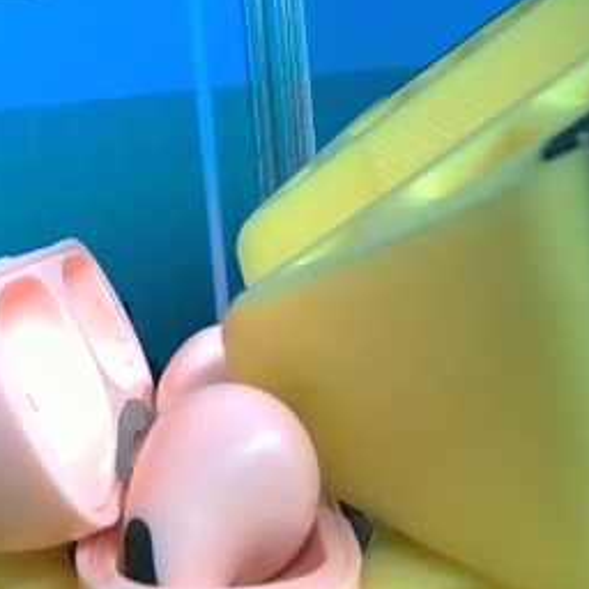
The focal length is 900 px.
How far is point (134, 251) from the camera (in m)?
0.677
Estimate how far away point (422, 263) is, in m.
0.062
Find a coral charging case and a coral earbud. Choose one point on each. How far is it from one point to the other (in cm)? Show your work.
Coral charging case: pixel (5, 387), depth ≈ 6.8 cm
Coral earbud: pixel (224, 479), depth ≈ 6.8 cm
Difference across the image ≈ 1.8 cm
Depth difference = 6.8 − 6.8 = 0.0 cm
Distance = √(difference across the image² + depth difference²) = √(1.8² + 0.0²) = 1.8 cm
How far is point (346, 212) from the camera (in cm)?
11.7
